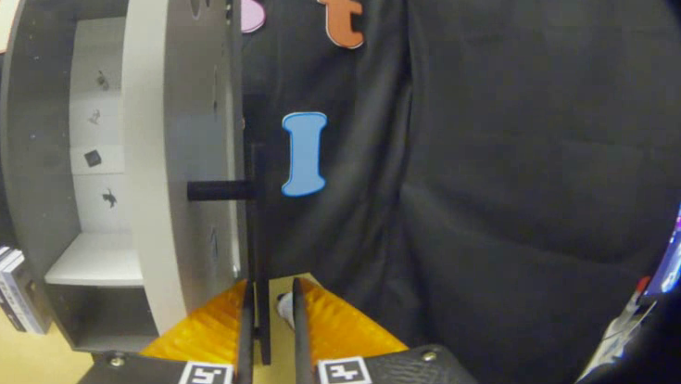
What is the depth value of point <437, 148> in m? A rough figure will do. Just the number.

1.15

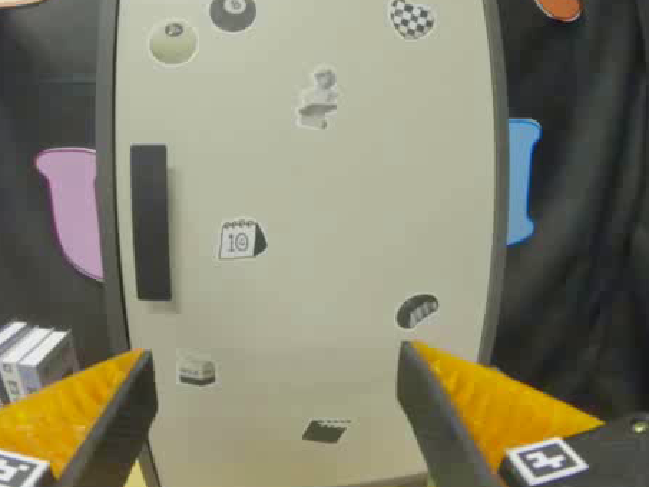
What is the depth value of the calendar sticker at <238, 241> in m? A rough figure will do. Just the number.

0.41

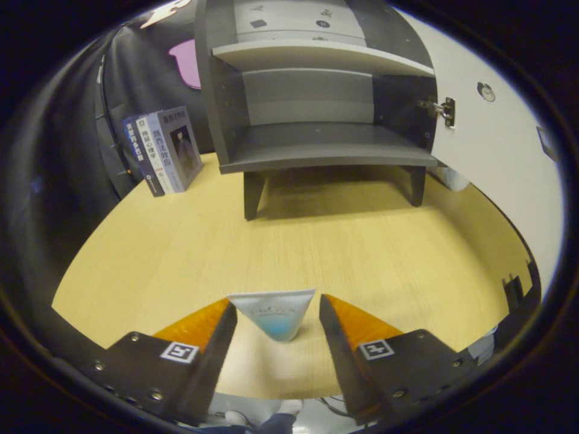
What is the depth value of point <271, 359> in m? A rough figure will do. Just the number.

0.16

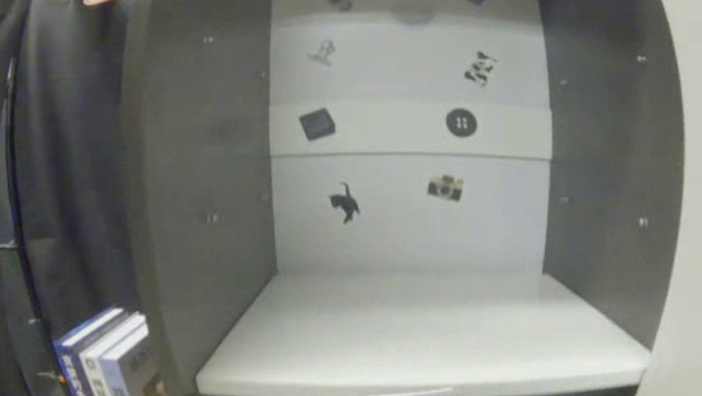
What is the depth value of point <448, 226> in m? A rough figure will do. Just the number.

0.55

